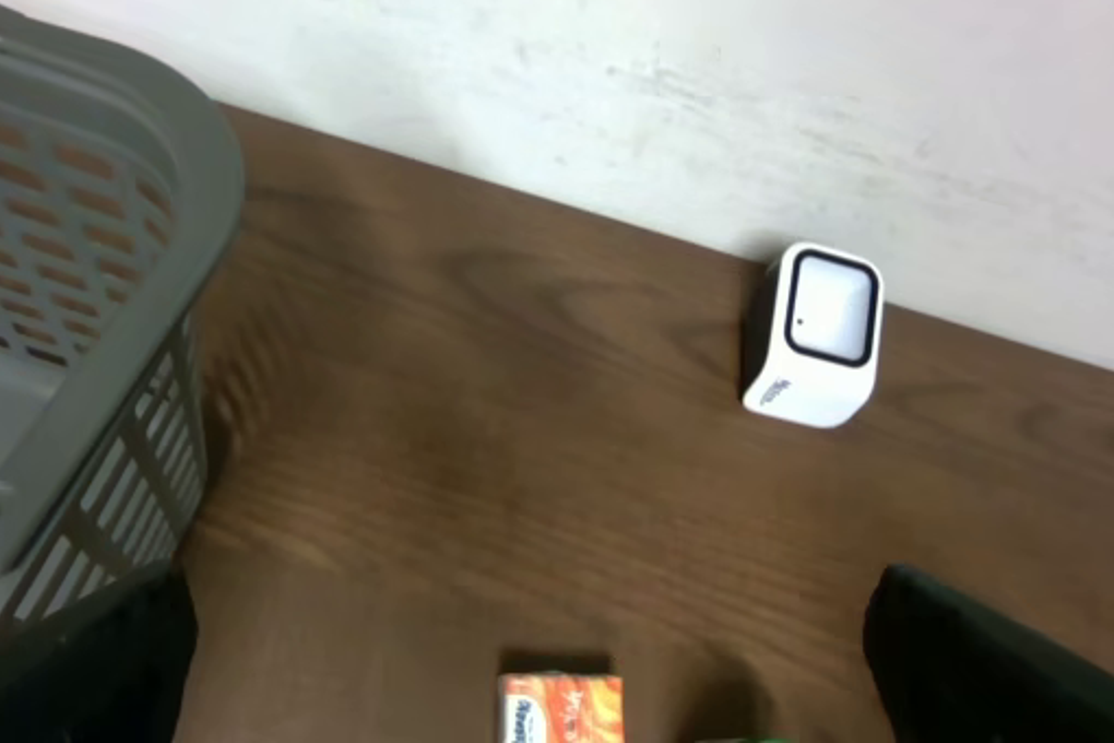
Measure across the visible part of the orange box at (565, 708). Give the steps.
Real size: about 7.0 cm
Opposite edges: (503, 708), (621, 708)
Size in the image = 621 - 503 = 118 px
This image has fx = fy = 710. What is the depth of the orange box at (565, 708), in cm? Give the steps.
Depth = focal length * real size / size in the image = 710 * 7.0 / 118 = 42.1 cm
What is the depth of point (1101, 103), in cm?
46.9
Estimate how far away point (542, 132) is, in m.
0.580
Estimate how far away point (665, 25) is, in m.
0.482
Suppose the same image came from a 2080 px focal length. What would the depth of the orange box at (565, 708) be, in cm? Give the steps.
Depth = focal length * real size / size in the image = 2080 * 7.0 / 118 = 123.4 cm
